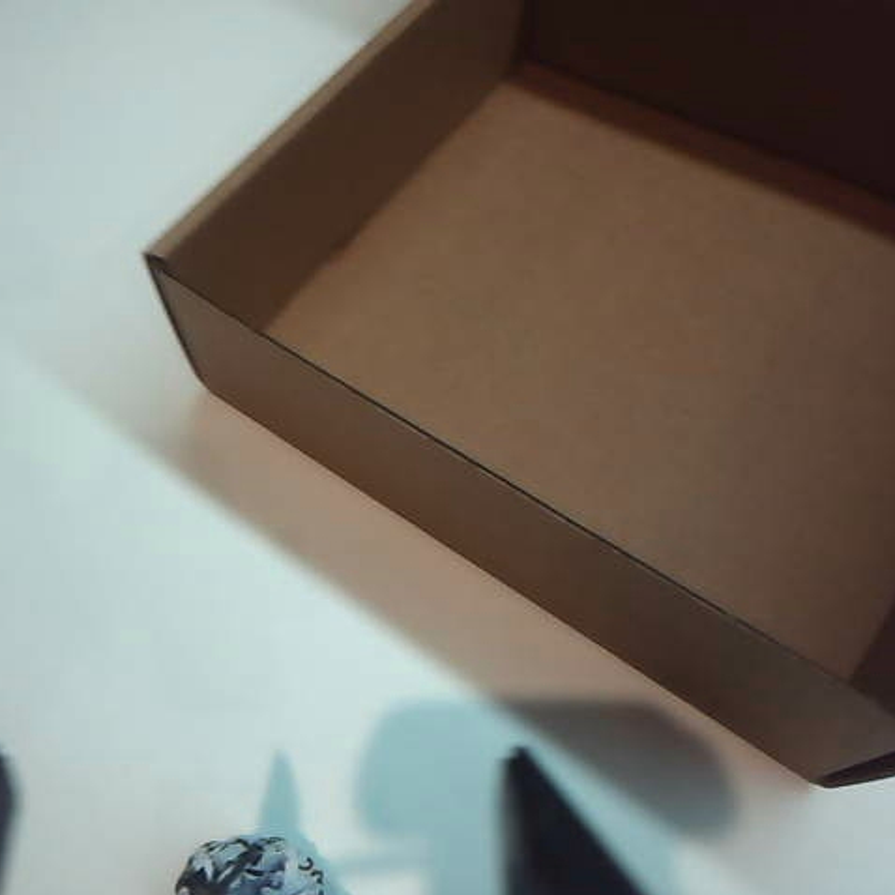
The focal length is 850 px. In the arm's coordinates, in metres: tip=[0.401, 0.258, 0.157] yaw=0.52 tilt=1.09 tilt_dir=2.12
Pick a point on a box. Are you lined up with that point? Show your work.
Box: at (480, 506)
Going straight down, the gripper lands at: (339, 874)
Error right in the picture: about 0.034 m
Error up in the picture: about 0.074 m
Picture right, in the arm's axes = (cos(yaw), sin(yaw)) = (cos(0.52), sin(0.52)) = (0.868, 0.497)
Picture up, in the arm's axes = (-sin(yaw), cos(yaw)) = (-0.497, 0.868)
Move = error right * picture right + error up * picture up = 0.034 * (0.868, 0.497) + 0.074 * (-0.497, 0.868) = (-0.007, 0.081) m
Goal = tip + move = (0.401, 0.258) + (-0.007, 0.081) = (0.394, 0.339) m
Distance to move = sqrt((-0.007)^2 + 0.081^2) = 0.081 m
Lined up (within 0.02 m)? 0.081 >= 0.02, so no
